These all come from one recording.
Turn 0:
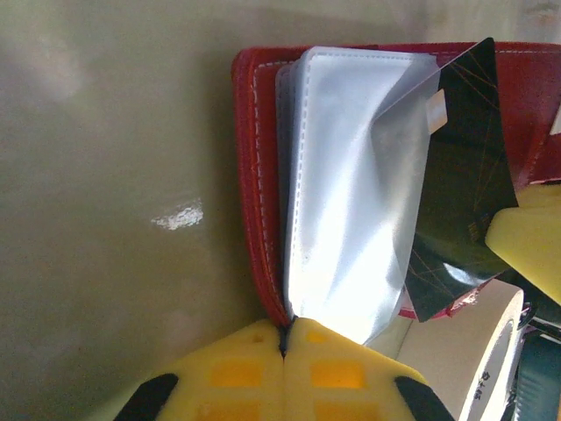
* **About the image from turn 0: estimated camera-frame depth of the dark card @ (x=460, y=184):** 4.4 inches
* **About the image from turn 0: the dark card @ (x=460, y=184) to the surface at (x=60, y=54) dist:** 4.4 inches
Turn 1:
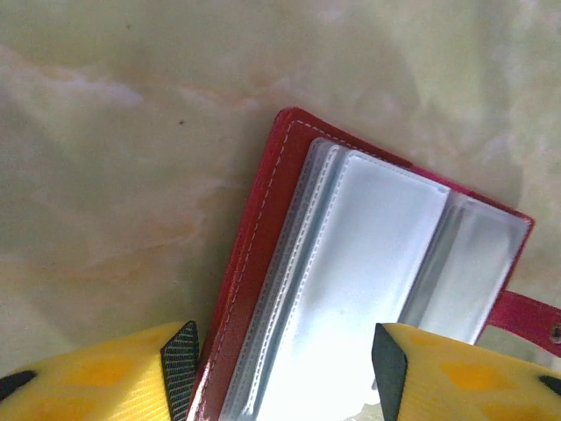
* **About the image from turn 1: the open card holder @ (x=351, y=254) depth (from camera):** 4.1 inches
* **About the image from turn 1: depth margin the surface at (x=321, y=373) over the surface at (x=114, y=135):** 1.4 inches
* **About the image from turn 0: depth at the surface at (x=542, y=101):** 4.7 inches
